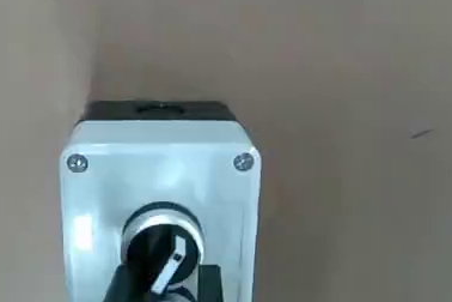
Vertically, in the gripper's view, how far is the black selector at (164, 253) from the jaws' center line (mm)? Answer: Up by 12 mm
